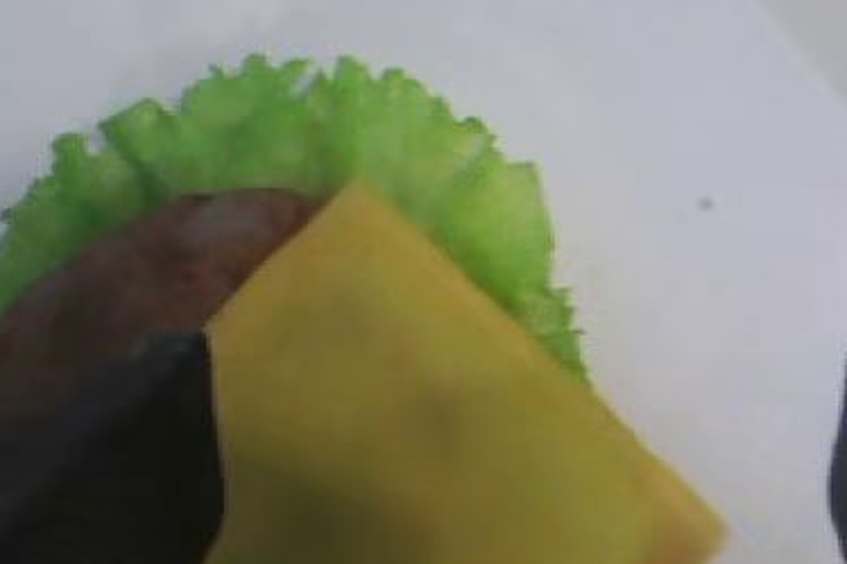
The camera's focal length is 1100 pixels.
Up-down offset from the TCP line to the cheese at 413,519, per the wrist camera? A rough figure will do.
4 centimetres down
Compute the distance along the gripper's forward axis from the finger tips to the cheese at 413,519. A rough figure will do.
3 centimetres
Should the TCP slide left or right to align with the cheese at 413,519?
left
